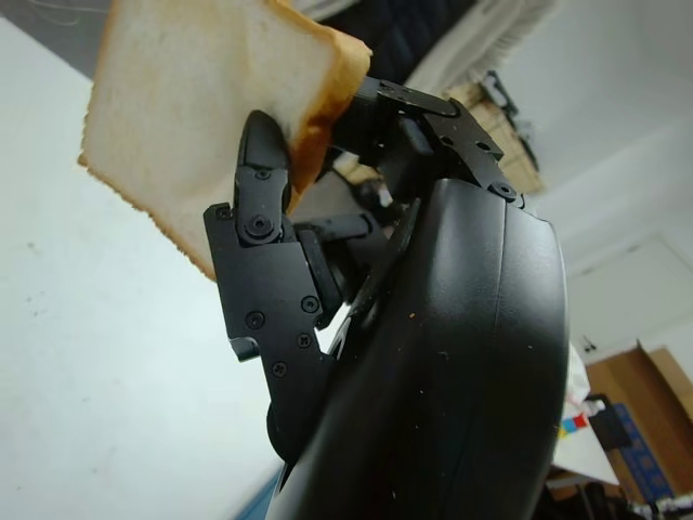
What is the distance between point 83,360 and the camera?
0.778 feet

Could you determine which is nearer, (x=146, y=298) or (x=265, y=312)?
(x=265, y=312)

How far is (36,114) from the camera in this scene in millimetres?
303

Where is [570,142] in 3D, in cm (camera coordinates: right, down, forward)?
(256.1, -122.0, 351.9)

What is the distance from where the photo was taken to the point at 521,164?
12.043 feet

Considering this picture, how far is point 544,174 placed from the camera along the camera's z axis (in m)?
3.747

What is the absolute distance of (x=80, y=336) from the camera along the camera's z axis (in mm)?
242

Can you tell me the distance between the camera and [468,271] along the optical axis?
0.208ft

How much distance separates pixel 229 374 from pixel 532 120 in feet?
14.065

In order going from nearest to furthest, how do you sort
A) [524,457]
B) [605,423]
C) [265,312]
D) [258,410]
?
[524,457], [265,312], [258,410], [605,423]

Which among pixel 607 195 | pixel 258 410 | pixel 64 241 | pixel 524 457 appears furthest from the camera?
pixel 607 195

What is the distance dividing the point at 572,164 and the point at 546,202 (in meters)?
0.475

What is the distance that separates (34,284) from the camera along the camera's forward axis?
0.235m

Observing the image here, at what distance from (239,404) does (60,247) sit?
20.5 cm

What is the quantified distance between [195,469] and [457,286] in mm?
290

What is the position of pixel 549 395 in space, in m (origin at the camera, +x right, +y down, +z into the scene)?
(0.037, 0.025, 0.056)

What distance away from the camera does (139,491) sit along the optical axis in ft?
0.739

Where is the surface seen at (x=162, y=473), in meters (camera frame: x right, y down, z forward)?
(-0.129, 0.164, 0.241)

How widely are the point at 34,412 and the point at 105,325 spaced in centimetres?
7.1

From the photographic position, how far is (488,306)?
6.1 centimetres

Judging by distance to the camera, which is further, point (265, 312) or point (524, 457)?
point (265, 312)

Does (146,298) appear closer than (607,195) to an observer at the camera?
Yes

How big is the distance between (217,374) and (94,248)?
0.509 feet
